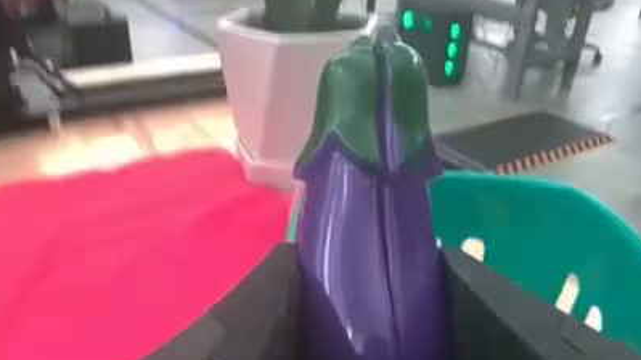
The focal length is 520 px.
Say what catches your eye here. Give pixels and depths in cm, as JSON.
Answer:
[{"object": "purple eggplant", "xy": [368, 241], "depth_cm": 9.3}]

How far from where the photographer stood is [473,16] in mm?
3560

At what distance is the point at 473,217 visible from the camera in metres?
0.322

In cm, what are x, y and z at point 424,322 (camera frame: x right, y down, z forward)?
(1.8, 2.5, 9.1)

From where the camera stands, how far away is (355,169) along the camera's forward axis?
0.098 m

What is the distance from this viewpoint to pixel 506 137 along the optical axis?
293.0 cm

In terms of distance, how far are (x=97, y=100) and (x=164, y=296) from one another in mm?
358

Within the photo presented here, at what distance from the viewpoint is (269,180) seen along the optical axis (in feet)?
1.524

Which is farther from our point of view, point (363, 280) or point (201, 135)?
point (201, 135)

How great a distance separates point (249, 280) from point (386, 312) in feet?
0.079

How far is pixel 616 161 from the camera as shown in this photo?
268.5cm

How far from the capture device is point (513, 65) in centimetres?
355.1

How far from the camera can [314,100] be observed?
42.4 centimetres

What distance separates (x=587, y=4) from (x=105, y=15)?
3050mm

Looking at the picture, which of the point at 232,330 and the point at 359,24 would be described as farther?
the point at 359,24

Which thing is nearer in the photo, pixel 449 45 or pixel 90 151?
pixel 90 151

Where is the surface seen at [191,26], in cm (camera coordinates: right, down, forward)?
(-104.0, -123.9, 422.0)

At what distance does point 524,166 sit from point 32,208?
2.509 m
